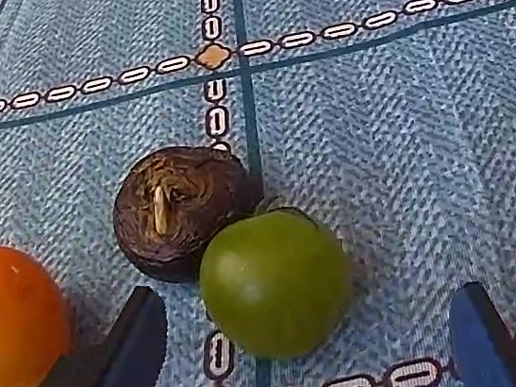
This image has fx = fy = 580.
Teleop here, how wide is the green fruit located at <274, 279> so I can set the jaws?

3.4 cm.

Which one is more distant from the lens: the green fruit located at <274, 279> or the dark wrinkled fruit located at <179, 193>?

The dark wrinkled fruit.

